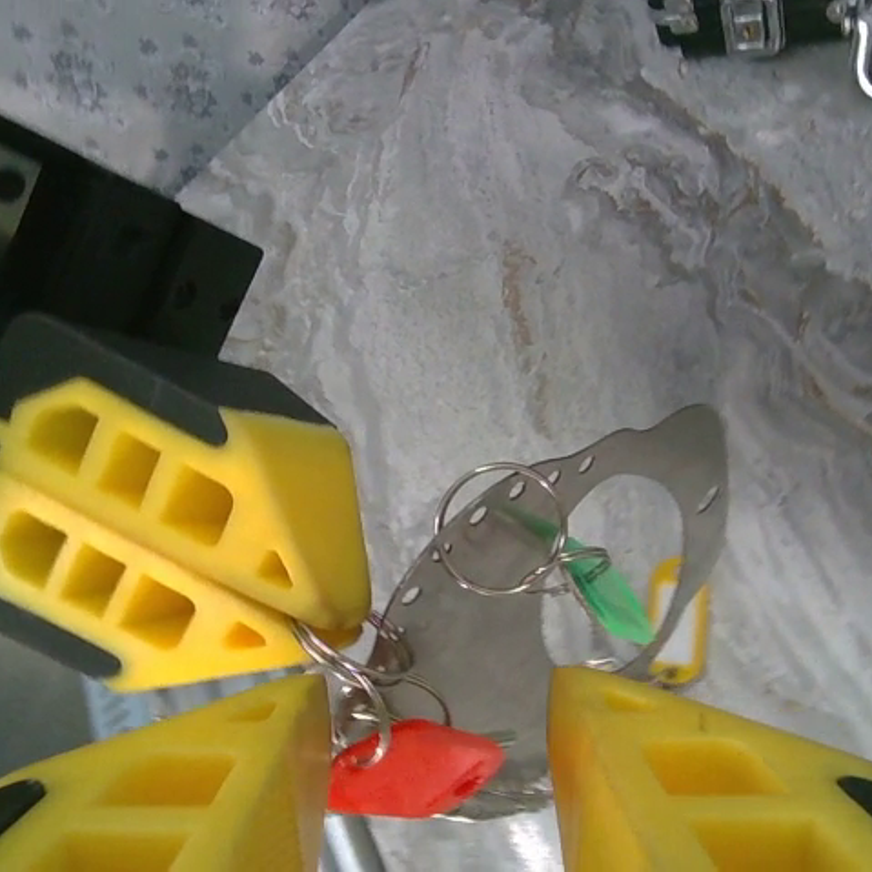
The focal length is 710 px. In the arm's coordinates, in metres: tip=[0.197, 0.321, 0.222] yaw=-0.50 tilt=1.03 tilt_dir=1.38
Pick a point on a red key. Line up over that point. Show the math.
Red key: pixel (436, 767)
Where the gripper would land: (703, 781)
Offset right in the image ≈ -0.016 m
Offset up in the image ≈ -0.006 m
Image right, in the arm's axes = (cos(yaw), sin(yaw)) = (cos(-0.50), sin(-0.50)) = (0.878, -0.479)
Image up, in the arm's axes = (-sin(yaw), cos(yaw)) = (0.479, 0.878)
Move = offset right × image right + offset up × image up = -0.016 × (0.878, -0.479) + (-0.006) × (0.479, 0.878) = (-0.017, 0.002) m
Target = tip + move = (0.197, 0.321) + (-0.017, 0.002) = (0.180, 0.323) m
Length of the move = √((-0.017)² + 0.002²) = 0.017 m
Lined up before moving (within 0.02 m)? 0.017 < 0.02, so yes
